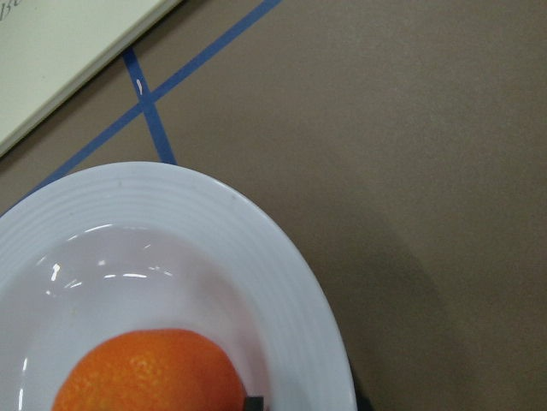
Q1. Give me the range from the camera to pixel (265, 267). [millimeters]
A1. About 152 mm

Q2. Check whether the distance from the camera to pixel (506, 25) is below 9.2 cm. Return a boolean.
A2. False

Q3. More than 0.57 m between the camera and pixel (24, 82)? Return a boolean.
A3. False

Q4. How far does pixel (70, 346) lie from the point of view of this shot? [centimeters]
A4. About 20.0 cm

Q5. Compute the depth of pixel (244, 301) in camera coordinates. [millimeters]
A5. About 155 mm

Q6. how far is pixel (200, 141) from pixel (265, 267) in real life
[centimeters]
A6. About 11.4 cm

